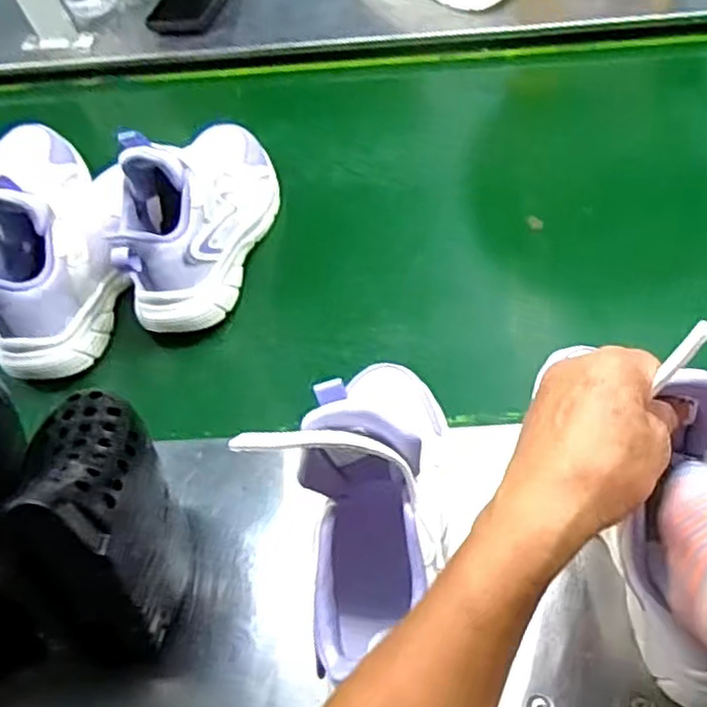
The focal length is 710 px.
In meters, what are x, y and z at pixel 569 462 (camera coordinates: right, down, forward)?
(0.096, 0.048, 0.299)

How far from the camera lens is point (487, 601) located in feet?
0.897

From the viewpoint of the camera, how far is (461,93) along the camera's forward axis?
2.853 feet

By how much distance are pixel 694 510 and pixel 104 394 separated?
1.196 feet

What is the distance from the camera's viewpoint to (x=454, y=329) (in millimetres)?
650

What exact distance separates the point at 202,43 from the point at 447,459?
0.756m

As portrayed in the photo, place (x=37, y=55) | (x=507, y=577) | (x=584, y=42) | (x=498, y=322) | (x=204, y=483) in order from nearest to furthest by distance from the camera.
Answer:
1. (x=507, y=577)
2. (x=204, y=483)
3. (x=498, y=322)
4. (x=584, y=42)
5. (x=37, y=55)

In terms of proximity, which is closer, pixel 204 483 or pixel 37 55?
pixel 204 483

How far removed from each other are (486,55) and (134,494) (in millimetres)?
701

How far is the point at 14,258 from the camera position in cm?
71.6

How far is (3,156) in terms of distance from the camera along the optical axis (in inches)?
31.49

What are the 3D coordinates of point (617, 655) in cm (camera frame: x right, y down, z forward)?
(18.7, 21.5, 46.1)

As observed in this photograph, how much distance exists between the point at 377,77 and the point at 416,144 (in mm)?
148

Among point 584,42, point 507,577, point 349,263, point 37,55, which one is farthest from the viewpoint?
point 37,55

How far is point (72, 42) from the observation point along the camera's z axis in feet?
3.381

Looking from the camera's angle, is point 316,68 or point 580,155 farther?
point 316,68

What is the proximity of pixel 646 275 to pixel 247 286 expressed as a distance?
384mm

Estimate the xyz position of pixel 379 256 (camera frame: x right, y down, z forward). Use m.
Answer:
(0.031, -0.090, 0.708)

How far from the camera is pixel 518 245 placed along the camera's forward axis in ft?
2.256

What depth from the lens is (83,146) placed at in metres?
1.087

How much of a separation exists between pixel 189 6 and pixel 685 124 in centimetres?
64.6

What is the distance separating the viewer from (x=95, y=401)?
484 millimetres

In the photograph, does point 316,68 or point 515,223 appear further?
point 316,68
